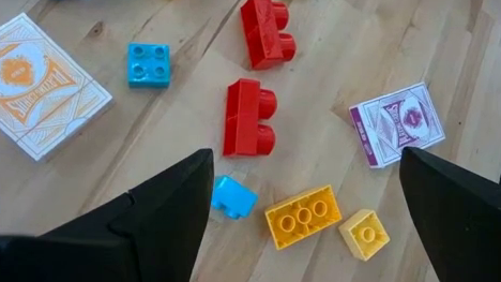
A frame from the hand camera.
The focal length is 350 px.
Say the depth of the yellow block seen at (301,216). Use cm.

~30.0 cm

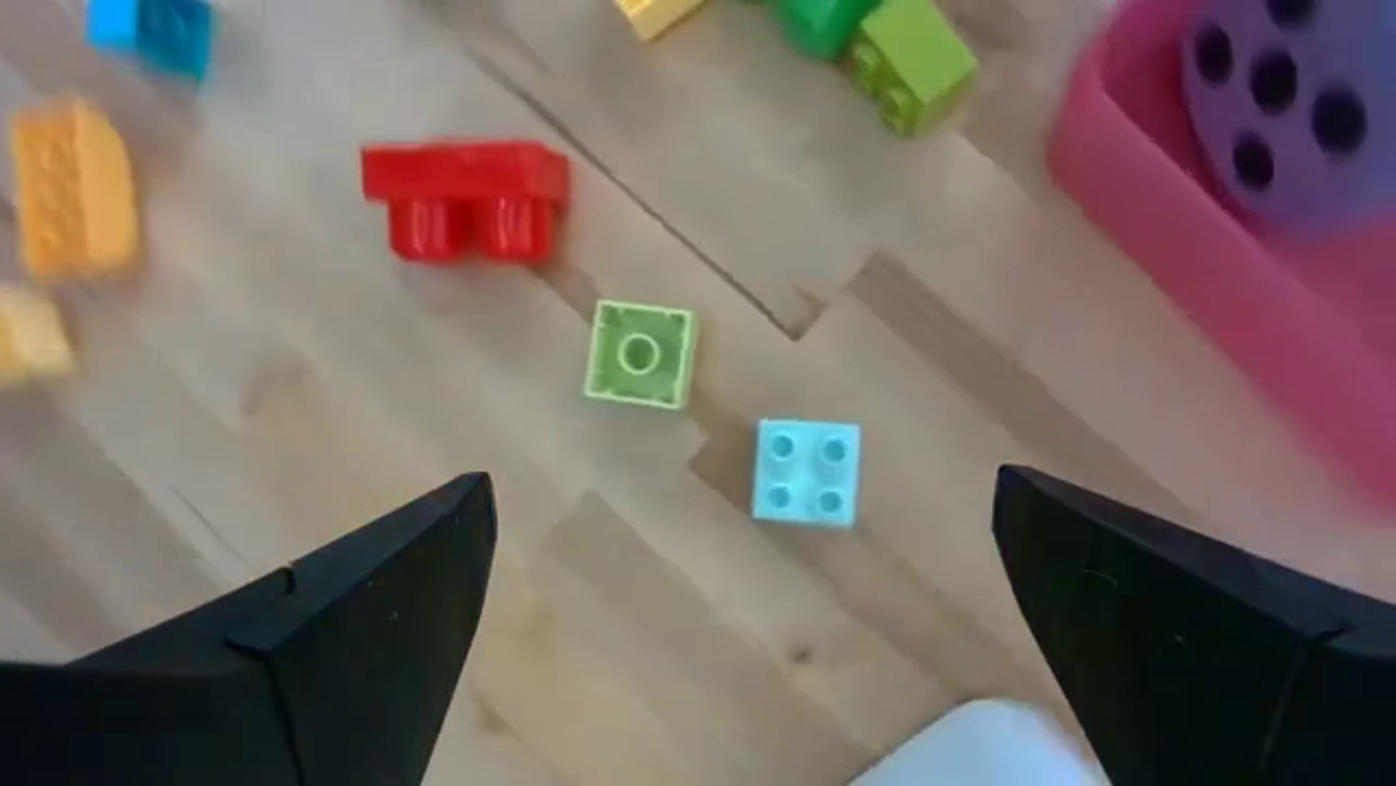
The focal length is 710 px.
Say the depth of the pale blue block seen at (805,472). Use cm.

~22.5 cm

